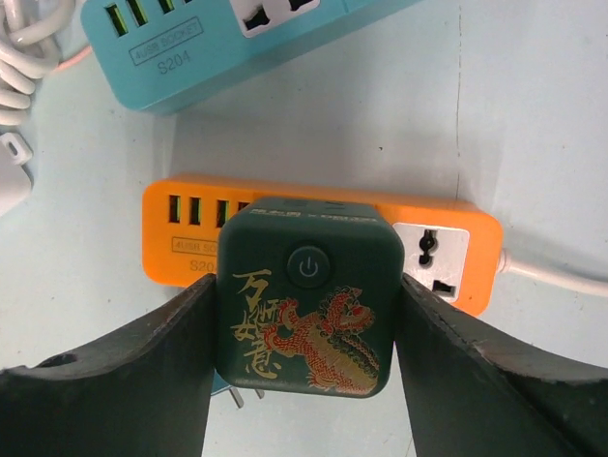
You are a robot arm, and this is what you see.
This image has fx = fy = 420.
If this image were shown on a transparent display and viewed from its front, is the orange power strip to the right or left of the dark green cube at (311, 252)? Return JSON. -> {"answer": "left"}
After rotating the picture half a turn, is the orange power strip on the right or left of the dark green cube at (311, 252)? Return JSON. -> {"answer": "right"}
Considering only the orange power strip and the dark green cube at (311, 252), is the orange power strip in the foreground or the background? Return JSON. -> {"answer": "the background"}
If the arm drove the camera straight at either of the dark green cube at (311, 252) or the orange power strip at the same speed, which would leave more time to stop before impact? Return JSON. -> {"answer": "the orange power strip"}
